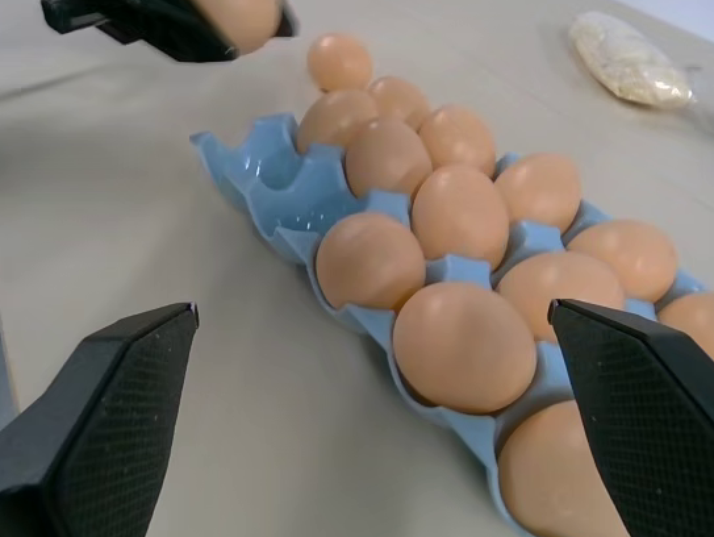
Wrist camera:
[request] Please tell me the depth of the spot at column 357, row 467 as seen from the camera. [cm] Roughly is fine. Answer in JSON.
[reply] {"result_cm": 17}
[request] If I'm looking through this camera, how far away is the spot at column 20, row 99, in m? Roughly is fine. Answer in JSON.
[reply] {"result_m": 0.31}
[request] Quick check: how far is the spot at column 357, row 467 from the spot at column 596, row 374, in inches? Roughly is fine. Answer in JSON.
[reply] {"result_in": 4}
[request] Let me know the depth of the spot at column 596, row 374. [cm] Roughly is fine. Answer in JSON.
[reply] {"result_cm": 9}
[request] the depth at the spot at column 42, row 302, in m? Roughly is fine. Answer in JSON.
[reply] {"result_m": 0.21}
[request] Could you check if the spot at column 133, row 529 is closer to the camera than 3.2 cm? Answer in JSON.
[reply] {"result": false}
